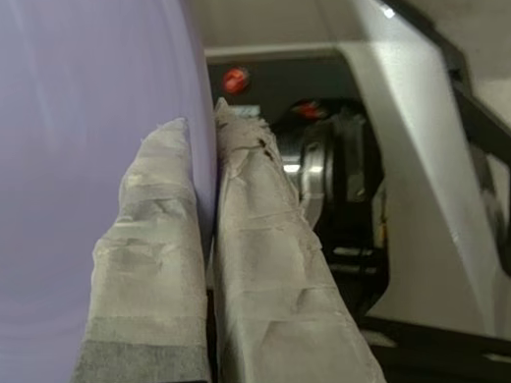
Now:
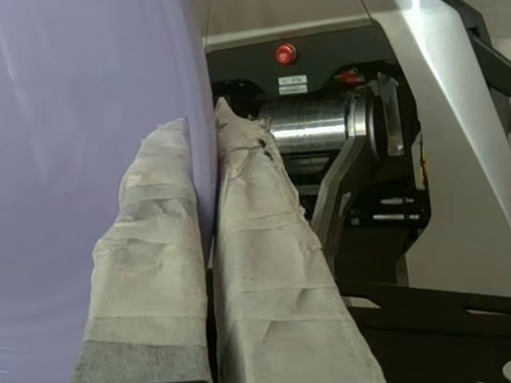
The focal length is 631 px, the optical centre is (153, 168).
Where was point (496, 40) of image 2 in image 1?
[477, 81]
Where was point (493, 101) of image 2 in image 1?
[469, 151]
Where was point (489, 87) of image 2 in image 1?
[466, 136]
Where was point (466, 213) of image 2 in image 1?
[428, 283]
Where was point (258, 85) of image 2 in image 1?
hidden
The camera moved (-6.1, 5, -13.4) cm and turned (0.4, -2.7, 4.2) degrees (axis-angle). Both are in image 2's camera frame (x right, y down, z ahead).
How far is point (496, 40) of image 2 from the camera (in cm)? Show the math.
Same point in image 1: (477, 81)
Lens distortion: small
Corrected for the turn = (477, 81) rotated by (-0.4, 2.7, -4.2) degrees = (508, 58)
Disparity in y = 58 - 40 = 18 px
Pixels from centre = 58 - 168 = -110 px
Depth = (focal length · move down - pixels from centre · move ahead) / disparity = (631 · 5 - (-110) · (-13.4)) / 18 = (3155 - 1474) / 18 = 1681 / 18 = 93.4 cm
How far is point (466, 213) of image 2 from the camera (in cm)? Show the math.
Same point in image 1: (428, 283)
Lens distortion: small
Corrected for the turn = (428, 283) rotated by (-0.4, 2.7, -4.2) degrees = (473, 268)
Disparity in y = 268 - 213 = 55 px
Pixels from centre = 268 - 168 = 100 px
Depth = (focal length · move down - pixels from centre · move ahead) / disparity = (631 · 5 - 100 · (-13.4)) / 55 = (3155 - (-1340)) / 55 = 4495 / 55 = 81.7 cm
